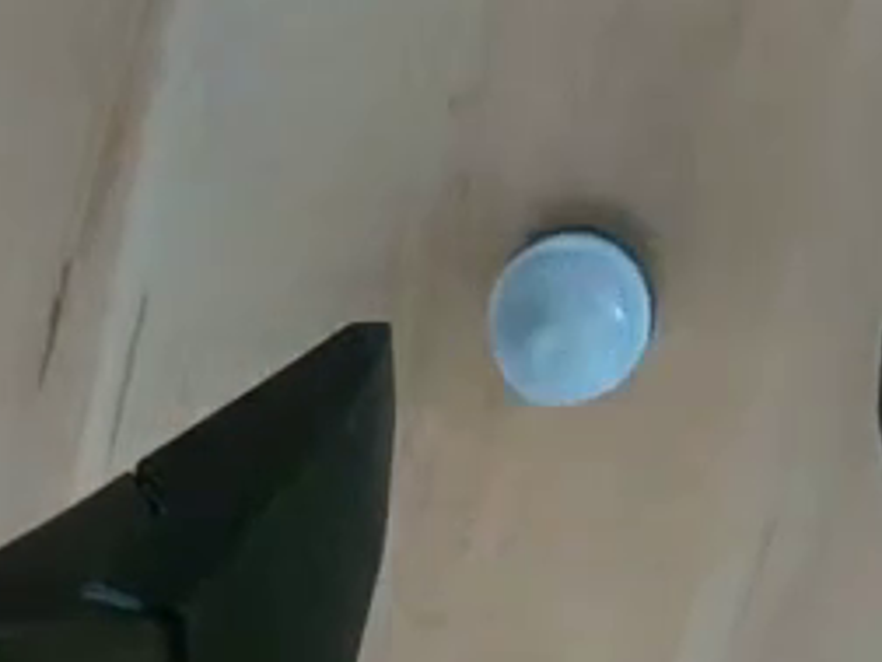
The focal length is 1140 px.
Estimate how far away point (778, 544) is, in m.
0.154
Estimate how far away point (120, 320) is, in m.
0.161
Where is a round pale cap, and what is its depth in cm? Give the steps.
Location: (572, 323)
Edge pixels: (570, 229), (570, 404)
Apparent size = 404 - 229 = 175 px
True size ≈ 1.9 cm
Depth = focal length × true size / apparent size = 1140 × 1.9 / 175 = 12.4 cm
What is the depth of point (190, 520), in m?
0.067
